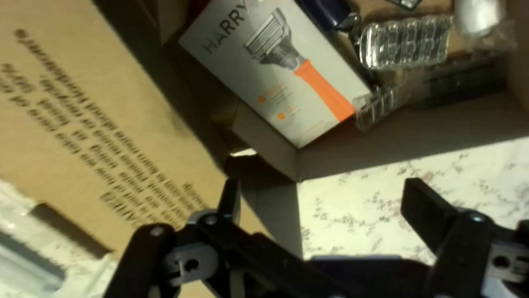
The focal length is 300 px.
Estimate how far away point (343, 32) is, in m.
0.313
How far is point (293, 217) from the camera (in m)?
0.320
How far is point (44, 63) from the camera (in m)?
0.125
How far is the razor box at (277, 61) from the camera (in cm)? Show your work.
Actual size: about 11.2 cm
Edges: (243, 100), (313, 22)
Apparent size = sqrt((313 - 243)^2 + (100 - 22)^2) = 105 px
Depth = focal length * actual size / apparent size = 300 * 11.2 / 105 = 32.0 cm
